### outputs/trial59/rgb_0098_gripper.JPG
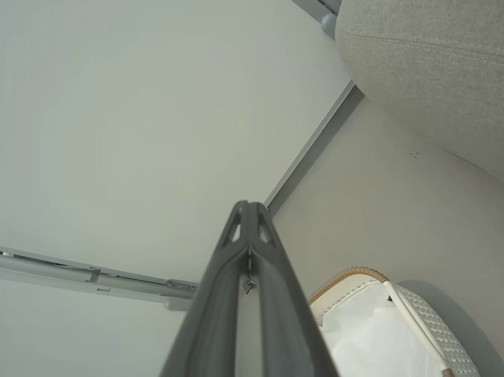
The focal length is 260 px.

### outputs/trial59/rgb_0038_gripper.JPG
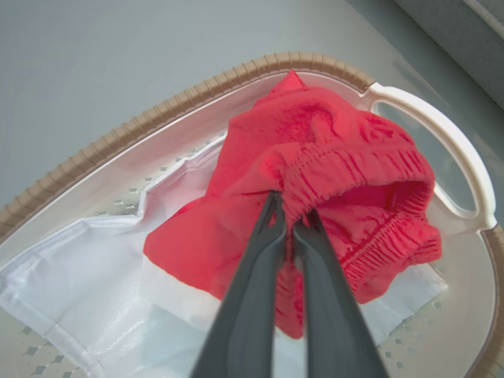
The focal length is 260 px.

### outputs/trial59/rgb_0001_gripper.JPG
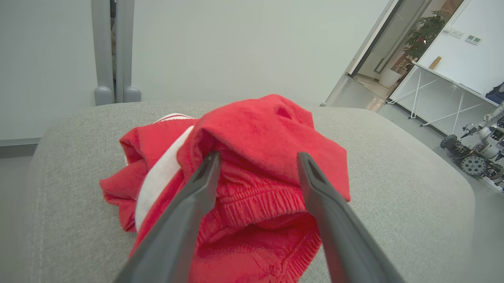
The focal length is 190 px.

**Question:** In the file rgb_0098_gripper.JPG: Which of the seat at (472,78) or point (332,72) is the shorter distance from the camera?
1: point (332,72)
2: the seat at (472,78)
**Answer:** 2

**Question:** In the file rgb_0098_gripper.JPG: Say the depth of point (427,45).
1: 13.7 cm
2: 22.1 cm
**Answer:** 2

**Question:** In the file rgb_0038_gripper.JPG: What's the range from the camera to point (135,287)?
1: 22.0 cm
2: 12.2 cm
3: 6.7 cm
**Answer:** 1

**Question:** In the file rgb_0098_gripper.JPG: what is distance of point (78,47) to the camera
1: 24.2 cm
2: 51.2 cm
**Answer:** 2

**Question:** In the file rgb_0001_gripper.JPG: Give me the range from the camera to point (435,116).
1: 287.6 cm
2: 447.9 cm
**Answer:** 1

